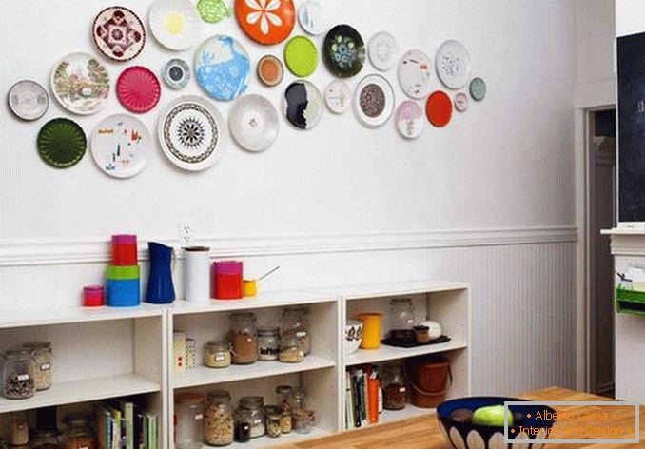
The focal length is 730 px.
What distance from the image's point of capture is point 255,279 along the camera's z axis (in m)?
3.27

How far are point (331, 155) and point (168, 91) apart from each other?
0.88 metres

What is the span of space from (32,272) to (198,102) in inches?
38.4

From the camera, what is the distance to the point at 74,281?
2.81m

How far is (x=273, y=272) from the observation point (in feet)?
10.9

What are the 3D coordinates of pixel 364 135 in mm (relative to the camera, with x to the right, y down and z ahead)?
(215, -451, 3688)

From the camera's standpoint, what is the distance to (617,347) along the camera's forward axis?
3.56 meters

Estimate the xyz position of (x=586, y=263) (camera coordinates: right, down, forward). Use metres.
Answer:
(1.73, 0.25, 4.75)

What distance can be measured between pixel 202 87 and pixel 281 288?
0.97m

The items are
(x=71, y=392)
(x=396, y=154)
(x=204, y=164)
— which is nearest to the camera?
(x=71, y=392)

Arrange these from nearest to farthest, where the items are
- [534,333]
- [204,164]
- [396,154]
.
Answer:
[204,164], [396,154], [534,333]

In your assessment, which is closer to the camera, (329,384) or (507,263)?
(329,384)

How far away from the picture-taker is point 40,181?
2.76 meters

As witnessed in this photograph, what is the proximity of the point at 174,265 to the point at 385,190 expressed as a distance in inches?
49.1

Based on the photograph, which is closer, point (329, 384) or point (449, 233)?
point (329, 384)

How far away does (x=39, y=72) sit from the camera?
2.76 m

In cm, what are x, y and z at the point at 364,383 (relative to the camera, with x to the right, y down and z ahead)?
(19, 73, 334)

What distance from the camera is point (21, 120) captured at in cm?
271

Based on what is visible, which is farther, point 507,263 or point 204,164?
point 507,263

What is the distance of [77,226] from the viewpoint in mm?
2836

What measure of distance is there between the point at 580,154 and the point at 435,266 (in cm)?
147

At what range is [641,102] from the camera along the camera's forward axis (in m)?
3.37

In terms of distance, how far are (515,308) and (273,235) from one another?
181 centimetres
